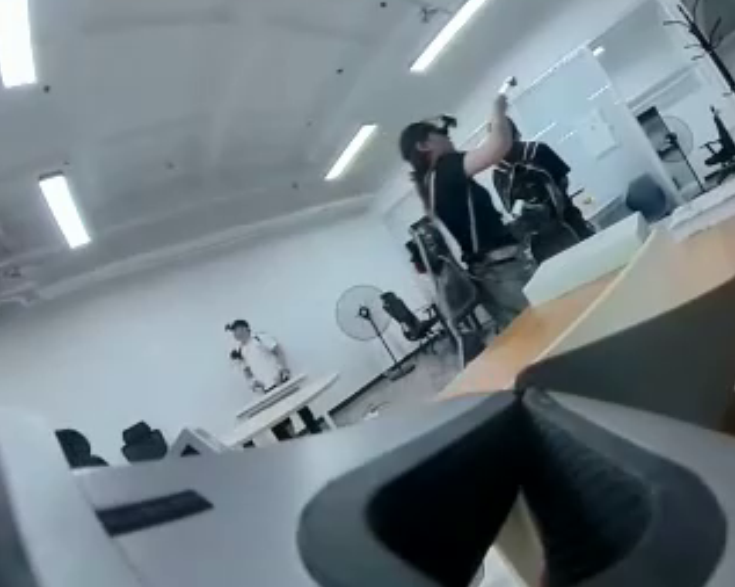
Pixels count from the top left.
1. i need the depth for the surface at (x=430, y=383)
3.68 metres.
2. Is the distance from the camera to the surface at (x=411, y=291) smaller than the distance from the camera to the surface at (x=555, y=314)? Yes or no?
No.
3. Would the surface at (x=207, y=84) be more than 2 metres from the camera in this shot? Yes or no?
Yes.
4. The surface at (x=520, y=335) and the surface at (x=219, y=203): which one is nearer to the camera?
The surface at (x=520, y=335).
